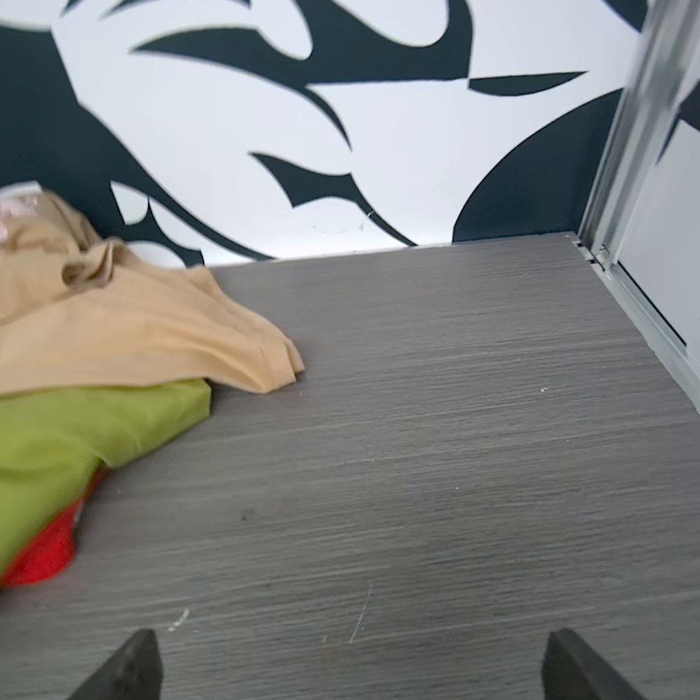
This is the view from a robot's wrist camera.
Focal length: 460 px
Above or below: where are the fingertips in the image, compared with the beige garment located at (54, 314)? In the image, the fingertips are below the beige garment located at (54, 314).
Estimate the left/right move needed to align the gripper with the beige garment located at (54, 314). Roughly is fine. It comes to 20 cm left.
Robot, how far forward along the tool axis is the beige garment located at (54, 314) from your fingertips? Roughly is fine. It's 24 cm.
